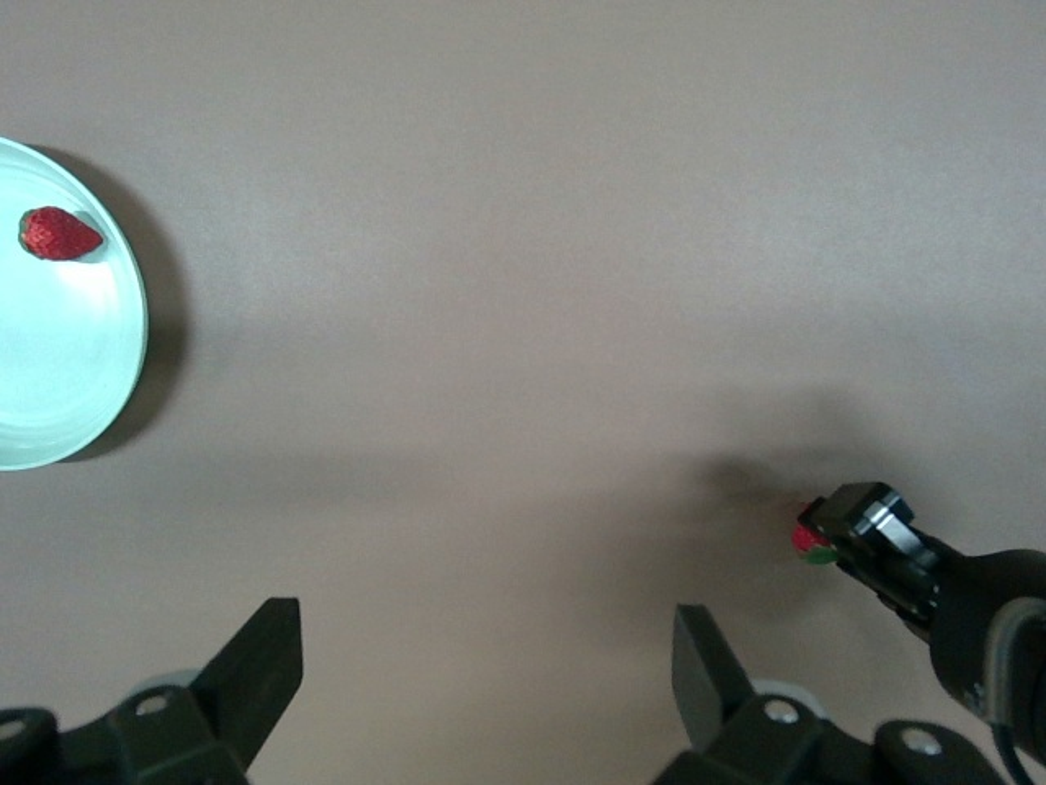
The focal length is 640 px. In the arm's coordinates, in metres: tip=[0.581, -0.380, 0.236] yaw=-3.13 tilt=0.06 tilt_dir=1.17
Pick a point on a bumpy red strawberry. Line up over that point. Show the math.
Bumpy red strawberry: pixel (56, 236)
Spot straight below the gripper: (520, 444)
Gap right in the image ≈ -0.261 m
Gap up in the image ≈ 0.132 m
Image right, in the arm's axes = (cos(yaw), sin(yaw)) = (cos(-3.13), sin(-3.13)) = (-1.000, -0.012)
Image up, in the arm's axes = (-sin(yaw), cos(yaw)) = (0.012, -1.000)
Move = gap right × image right + gap up × image up = -0.261 × (-1.000, -0.012) + 0.132 × (0.012, -1.000) = (0.263, -0.129) m
New position = tip + move = (0.581, -0.380) + (0.263, -0.129) = (0.844, -0.509) m
Length of the move = √(0.263² + (-0.129)²) = 0.293 m
Already lined up (within 0.02 m)? 0.293 ≥ 0.02, so no
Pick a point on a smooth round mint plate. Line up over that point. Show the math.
Smooth round mint plate: pixel (74, 322)
Spot straight below the gripper: (520, 444)
Gap right in the image ≈ -0.275 m
Gap up in the image ≈ 0.082 m
Image right, in the arm's axes = (cos(yaw), sin(yaw)) = (cos(-3.13), sin(-3.13)) = (-1.000, -0.012)
Image up, in the arm's axes = (-sin(yaw), cos(yaw)) = (0.012, -1.000)
Move = gap right × image right + gap up × image up = -0.275 × (-1.000, -0.012) + 0.082 × (0.012, -1.000) = (0.276, -0.079) m
New position = tip + move = (0.581, -0.380) + (0.276, -0.079) = (0.857, -0.459) m
Length of the move = √(0.276² + (-0.079)²) = 0.287 m
Already lined up (within 0.02 m)? 0.287 ≥ 0.02, so no
